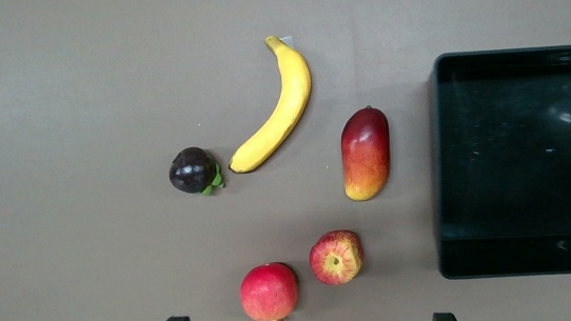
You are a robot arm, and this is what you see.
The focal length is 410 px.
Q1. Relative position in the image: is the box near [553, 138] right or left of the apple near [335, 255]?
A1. right

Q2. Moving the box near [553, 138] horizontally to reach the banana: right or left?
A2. left

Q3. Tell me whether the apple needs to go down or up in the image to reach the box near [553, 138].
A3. up

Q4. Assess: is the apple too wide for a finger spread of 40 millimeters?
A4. yes

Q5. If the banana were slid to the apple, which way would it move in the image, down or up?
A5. down

